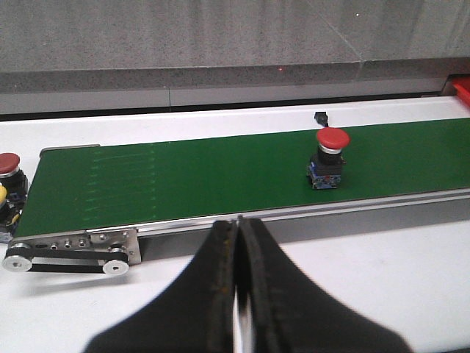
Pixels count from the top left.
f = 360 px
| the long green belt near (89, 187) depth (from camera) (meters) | 0.445 |
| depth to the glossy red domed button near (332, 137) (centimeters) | 43.3 |
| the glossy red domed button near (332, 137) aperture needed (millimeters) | 39 |
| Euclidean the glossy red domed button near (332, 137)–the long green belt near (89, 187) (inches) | 11.9 |
